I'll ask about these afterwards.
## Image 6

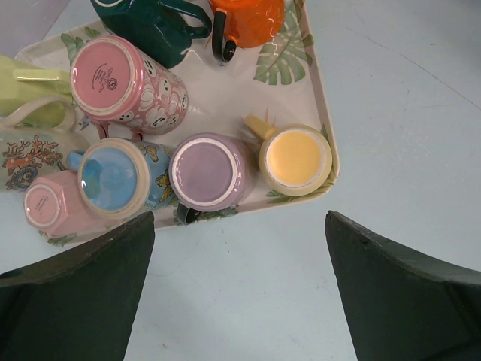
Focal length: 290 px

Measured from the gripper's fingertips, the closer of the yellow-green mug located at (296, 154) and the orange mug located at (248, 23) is the yellow-green mug.
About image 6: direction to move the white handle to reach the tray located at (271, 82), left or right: right
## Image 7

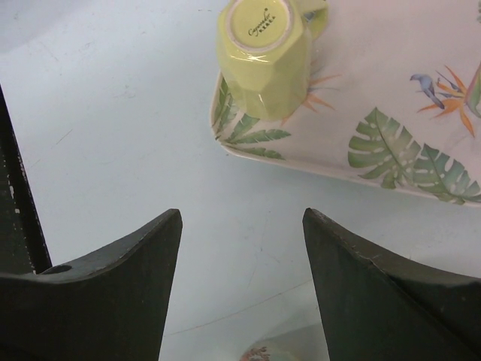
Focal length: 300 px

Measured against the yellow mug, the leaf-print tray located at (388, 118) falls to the right in the image.
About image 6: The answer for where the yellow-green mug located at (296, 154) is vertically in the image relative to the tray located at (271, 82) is down.
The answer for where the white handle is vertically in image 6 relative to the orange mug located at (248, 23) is down.
